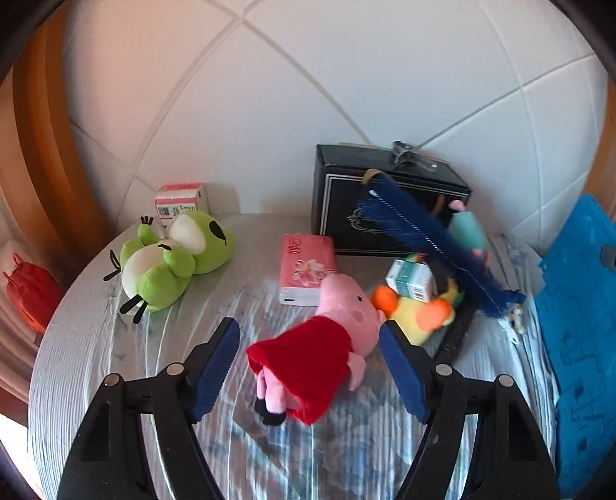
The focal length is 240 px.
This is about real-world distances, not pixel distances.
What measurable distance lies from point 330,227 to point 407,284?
0.546 feet

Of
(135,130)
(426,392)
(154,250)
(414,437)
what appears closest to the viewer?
(426,392)

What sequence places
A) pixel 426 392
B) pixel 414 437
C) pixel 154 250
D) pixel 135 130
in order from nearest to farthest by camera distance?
pixel 426 392 → pixel 414 437 → pixel 154 250 → pixel 135 130

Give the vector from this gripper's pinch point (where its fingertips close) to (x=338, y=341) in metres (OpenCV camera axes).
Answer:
(0.035, 0.054, 0.115)

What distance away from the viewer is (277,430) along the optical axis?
0.765 ft

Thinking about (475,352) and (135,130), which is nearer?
(475,352)

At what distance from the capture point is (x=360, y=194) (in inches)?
13.32

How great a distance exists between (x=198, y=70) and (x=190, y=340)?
1.484 ft

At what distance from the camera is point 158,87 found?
0.285 m

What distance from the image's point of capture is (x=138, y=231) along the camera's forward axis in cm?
31.4

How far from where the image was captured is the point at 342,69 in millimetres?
298

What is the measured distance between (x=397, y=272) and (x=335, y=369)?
14.9 cm

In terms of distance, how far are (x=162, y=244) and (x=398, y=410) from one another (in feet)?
1.324

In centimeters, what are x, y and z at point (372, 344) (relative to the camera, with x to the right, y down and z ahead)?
(8.0, 10.4, 27.1)

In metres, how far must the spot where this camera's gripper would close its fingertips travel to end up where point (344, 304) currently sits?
0.158

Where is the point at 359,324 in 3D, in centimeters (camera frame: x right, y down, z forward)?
(6.3, 7.7, 27.0)

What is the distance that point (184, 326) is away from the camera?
1.053ft

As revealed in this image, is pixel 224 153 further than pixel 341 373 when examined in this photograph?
Yes

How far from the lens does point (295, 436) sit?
22.9 centimetres

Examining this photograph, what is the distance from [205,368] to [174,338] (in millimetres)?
289

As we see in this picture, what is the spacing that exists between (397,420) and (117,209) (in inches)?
29.38

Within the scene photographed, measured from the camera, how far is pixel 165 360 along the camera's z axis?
27.5cm

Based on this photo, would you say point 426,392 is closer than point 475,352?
Yes

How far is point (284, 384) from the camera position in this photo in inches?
7.73

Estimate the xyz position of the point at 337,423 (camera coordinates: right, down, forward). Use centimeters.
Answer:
(3.8, 20.4, 24.4)

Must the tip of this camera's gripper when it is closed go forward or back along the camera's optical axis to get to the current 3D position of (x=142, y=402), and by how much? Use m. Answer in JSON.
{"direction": "back", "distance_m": 0.071}

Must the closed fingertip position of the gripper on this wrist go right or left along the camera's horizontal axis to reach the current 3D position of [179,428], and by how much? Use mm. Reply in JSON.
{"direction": "left", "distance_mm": 36}
